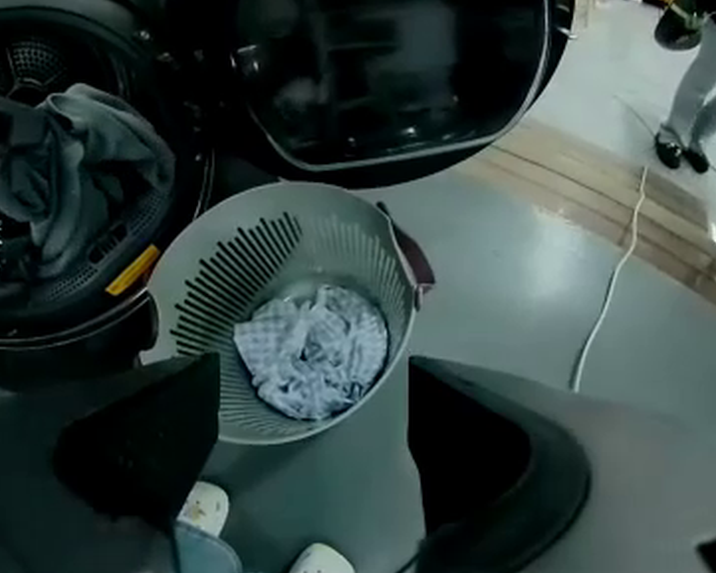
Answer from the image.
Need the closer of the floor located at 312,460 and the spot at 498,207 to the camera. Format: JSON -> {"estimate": "floor located at 312,460"}
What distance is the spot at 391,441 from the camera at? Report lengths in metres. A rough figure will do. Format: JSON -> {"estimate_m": 0.52}
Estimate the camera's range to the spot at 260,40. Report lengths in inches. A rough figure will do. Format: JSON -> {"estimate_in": 8}
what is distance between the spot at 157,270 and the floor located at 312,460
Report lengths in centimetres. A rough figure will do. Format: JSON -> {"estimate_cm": 41}
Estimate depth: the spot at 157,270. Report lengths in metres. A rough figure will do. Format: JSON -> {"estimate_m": 0.37}
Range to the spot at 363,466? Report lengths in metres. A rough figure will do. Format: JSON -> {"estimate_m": 0.50}
